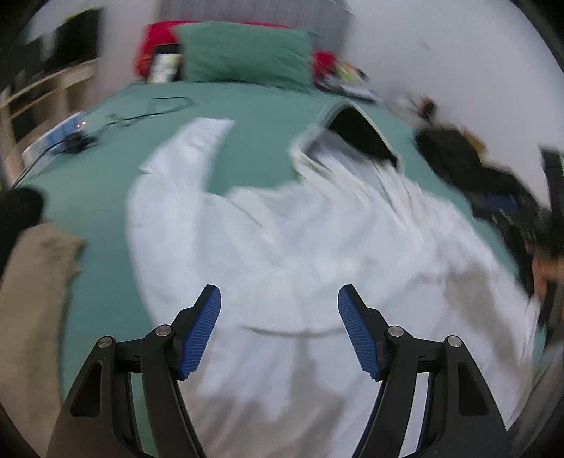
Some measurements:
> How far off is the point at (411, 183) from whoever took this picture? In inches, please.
It's about 13.7 inches away.
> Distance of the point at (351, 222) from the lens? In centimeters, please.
24.5 centimeters.
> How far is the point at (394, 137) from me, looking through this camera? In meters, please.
Approximately 0.624 meters.
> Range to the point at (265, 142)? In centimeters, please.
It's roughly 38.4 centimeters from the lens.
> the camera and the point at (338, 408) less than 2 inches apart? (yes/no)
no
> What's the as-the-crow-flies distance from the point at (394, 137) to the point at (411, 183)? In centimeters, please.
Estimated: 39.2 centimeters.
